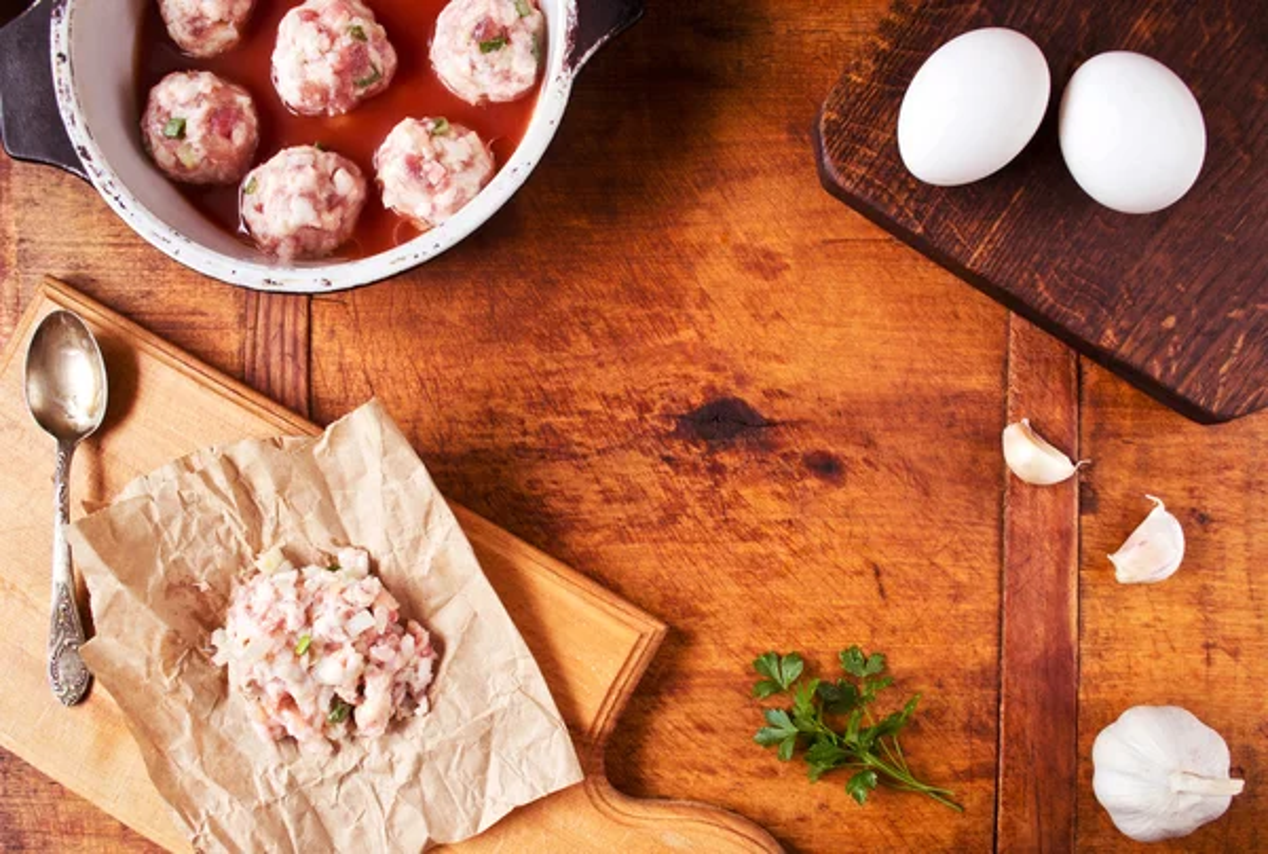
the silver spoon at <68, 425> ↔ the raw minced meat at <322, 652> distance: 12.6cm
camera range to the spot at pixel <1097, 98>: 61.7cm
camera range to the parsley sprig: 68.2cm
the white egg at <1131, 132> depth (from camera): 61.3cm
the silver spoon camera distance: 67.0cm
distance from the white egg at <1131, 132> to the parsley sprig at <840, 723>: 23.3cm
the raw minced meat at <322, 652> z distance from camera: 64.0cm
the spot at pixel <668, 24> z-depth: 69.1cm
